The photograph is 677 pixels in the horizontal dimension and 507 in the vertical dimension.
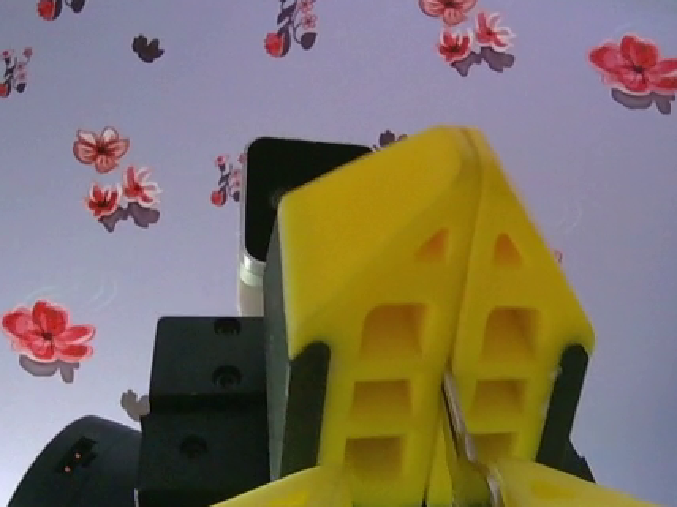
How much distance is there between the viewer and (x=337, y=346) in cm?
9.1

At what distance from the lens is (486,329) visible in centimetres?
9.7

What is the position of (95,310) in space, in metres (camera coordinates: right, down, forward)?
(-0.285, 0.067, 0.762)

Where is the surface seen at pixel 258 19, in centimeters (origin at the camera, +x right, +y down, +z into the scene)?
(-9.7, -28.7, 76.7)

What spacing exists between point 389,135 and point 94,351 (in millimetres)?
433

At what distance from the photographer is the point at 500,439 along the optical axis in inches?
4.02

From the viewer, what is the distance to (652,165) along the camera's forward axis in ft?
2.227

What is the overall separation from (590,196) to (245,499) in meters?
0.687

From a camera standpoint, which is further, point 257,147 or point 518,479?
point 257,147

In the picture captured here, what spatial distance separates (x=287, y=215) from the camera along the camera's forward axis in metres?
0.106

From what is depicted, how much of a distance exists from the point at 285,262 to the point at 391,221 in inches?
0.77

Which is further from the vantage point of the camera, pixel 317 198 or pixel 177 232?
pixel 177 232

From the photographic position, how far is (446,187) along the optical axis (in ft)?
0.285

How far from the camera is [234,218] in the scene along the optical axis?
75.0cm

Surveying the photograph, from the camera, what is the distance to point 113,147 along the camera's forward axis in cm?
77.6

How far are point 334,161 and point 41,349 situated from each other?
69.1 centimetres

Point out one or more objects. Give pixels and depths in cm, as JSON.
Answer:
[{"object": "key", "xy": [450, 414], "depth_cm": 9.4}]

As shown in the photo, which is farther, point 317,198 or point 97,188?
point 97,188
